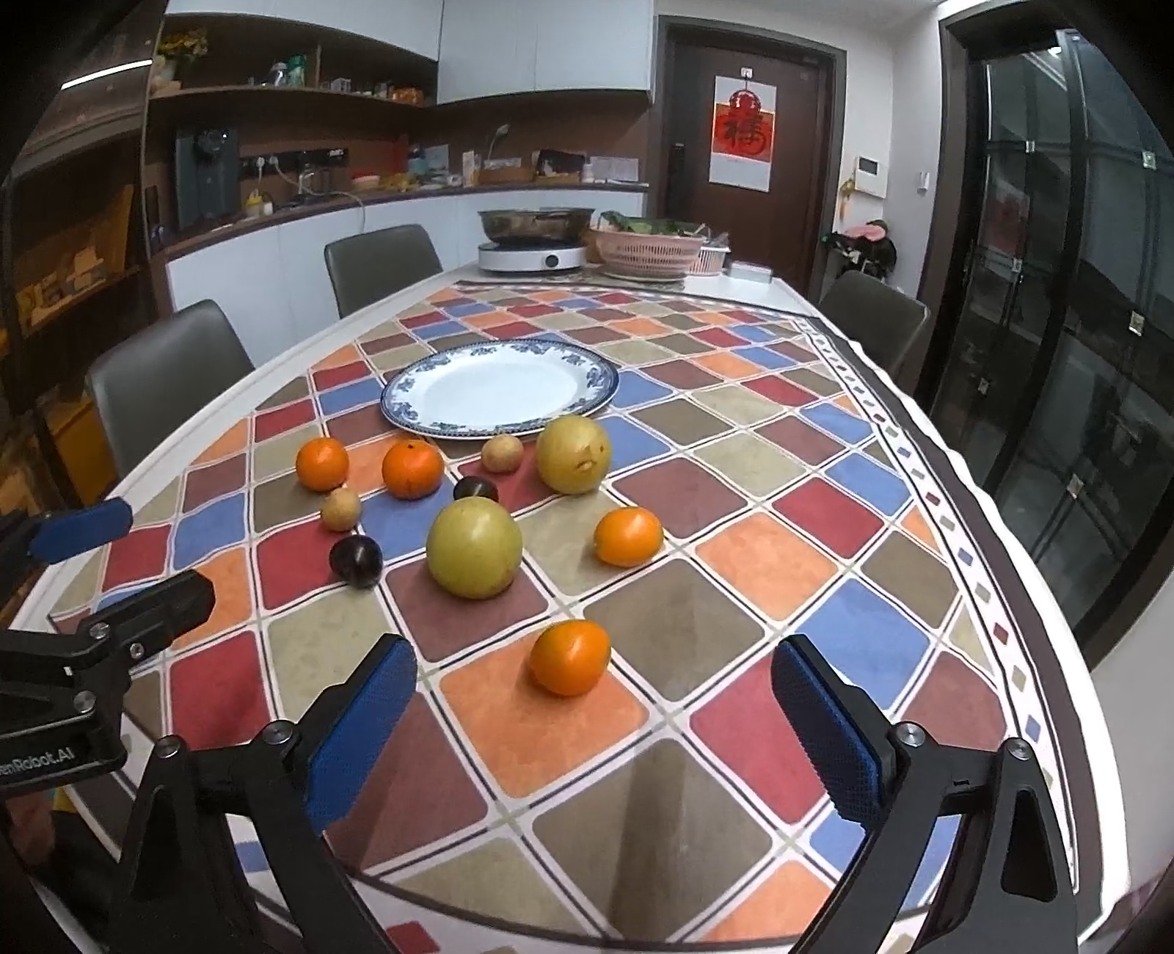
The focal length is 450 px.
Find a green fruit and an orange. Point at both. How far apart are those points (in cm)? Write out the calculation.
Green fruit: pixel (475, 538), depth ≈ 20.1 cm
Orange: pixel (569, 657), depth ≈ 16.9 cm
Gap in the image plane ≈ 6.3 cm
Depth gap = 20.1 - 16.9 = 3.2 cm
Distance = √(gap in the image plane² + depth gap²) = √(6.3² + 3.2²) = 7.1 cm
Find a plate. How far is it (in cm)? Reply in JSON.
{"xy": [483, 389], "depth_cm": 40.2}
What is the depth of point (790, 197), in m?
1.844
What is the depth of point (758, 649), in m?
0.200
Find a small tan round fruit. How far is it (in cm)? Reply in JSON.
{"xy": [344, 508], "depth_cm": 24.0}
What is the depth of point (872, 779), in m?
0.056
